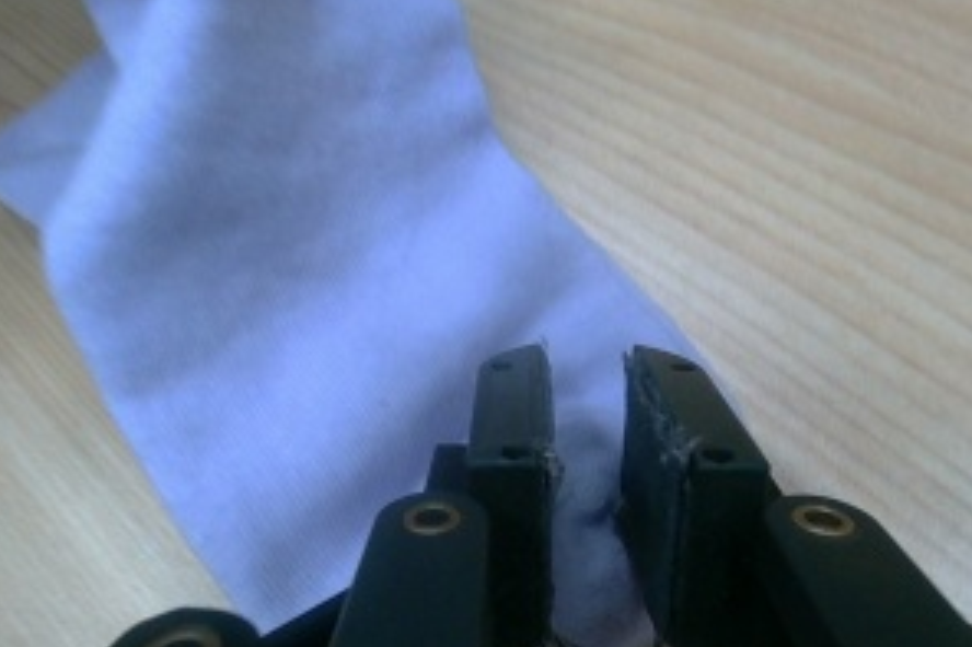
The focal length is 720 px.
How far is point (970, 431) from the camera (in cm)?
12.2
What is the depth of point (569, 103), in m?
0.16
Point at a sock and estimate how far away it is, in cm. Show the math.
Position in the image: (310, 241)
Opposite edges: (145, 465), (546, 196)
Apparent size = sqrt((546 - 145)^2 + (465 - 196)^2) = 483 px
Real size: about 8.1 cm
Distance = focal length * real size / apparent size = 720 * 8.1 / 483 = 12.1 cm
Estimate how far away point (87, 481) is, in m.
0.13
